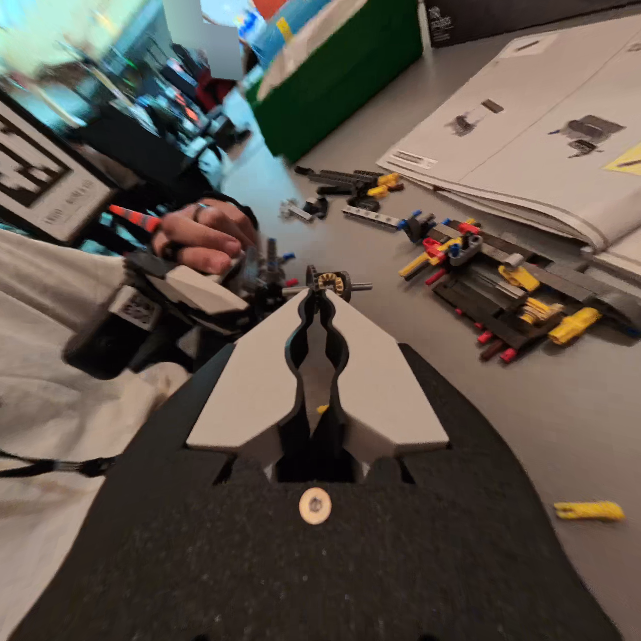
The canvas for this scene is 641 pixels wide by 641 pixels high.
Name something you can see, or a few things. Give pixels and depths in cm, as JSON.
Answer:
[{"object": "open manual", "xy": [520, 139], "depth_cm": 22.5}, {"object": "table", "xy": [514, 414], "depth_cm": 14.2}, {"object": "green box", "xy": [340, 79], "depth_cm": 41.1}]

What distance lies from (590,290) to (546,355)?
1.63 inches

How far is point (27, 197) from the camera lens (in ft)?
1.757

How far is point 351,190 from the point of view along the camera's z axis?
1.076 ft

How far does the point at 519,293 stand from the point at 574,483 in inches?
3.88

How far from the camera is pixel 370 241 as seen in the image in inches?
10.71

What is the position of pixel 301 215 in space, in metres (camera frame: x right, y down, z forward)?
(-0.025, -0.140, 0.359)

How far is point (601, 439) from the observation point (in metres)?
0.121

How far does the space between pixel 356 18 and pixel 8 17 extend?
24.544ft

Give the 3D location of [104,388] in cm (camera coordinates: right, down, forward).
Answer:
(-25.7, 8.1, 32.1)

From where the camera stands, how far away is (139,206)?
9.180 feet

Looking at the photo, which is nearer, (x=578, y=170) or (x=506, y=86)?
(x=578, y=170)

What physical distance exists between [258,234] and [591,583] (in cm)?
44.2

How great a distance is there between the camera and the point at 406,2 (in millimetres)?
369

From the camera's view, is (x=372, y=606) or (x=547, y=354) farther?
(x=547, y=354)

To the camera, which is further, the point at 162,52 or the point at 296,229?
the point at 162,52

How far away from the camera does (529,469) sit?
0.128m

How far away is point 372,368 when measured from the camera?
0.085 m
